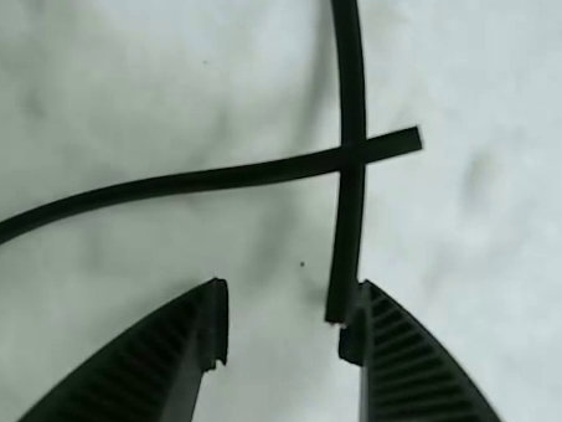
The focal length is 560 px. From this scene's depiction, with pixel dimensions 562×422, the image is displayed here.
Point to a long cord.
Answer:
(101, 197)

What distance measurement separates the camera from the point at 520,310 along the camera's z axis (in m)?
0.140

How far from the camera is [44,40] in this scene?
122mm

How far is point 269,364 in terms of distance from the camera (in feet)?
0.464

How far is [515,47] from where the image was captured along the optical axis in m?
0.121

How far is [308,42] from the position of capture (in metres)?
0.123

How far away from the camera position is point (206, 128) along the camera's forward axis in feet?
0.415

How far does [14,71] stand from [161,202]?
44 mm

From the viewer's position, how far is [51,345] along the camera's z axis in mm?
139

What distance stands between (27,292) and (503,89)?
119 millimetres

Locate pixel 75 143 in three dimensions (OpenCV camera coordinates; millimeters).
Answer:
(-47, -16, 128)

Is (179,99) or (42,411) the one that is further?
(179,99)

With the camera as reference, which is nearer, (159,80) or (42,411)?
(42,411)

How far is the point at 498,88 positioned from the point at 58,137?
3.83 inches

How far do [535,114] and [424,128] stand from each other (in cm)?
2.3

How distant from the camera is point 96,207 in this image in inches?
5.14

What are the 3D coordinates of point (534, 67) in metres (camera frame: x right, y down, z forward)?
(0.053, -0.030, 0.123)

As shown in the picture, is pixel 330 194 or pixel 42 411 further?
pixel 330 194
